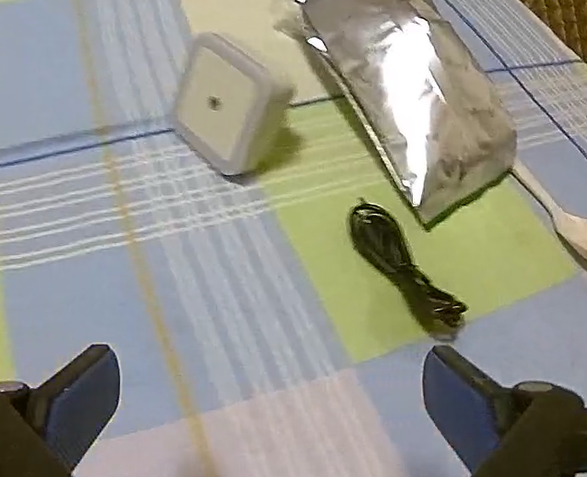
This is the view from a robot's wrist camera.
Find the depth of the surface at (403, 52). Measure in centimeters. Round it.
Roughly 35cm.
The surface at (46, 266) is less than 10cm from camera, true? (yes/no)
No.
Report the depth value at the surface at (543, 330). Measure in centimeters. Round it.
Roughly 30cm.
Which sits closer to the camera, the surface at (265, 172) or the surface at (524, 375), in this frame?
The surface at (524, 375).
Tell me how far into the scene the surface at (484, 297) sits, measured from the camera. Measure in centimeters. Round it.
Roughly 31cm.
